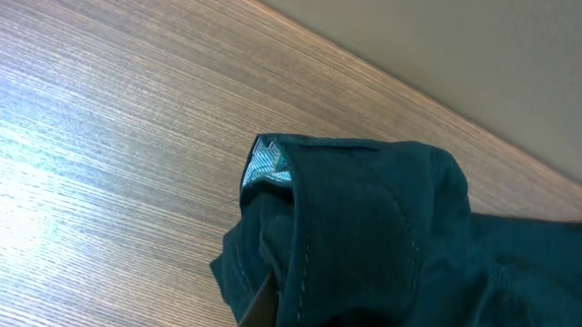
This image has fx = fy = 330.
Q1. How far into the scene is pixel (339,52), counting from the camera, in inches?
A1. Pixel (339,52) sits about 14.9 in away.

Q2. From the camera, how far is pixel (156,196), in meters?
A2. It's about 0.276 m away.

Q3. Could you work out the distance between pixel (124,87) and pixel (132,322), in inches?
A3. That's roughly 7.6 in.

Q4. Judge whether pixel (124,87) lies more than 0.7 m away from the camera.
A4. No.

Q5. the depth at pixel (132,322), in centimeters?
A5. 24.6 cm.

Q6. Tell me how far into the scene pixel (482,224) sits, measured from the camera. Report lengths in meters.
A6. It's about 0.357 m away.

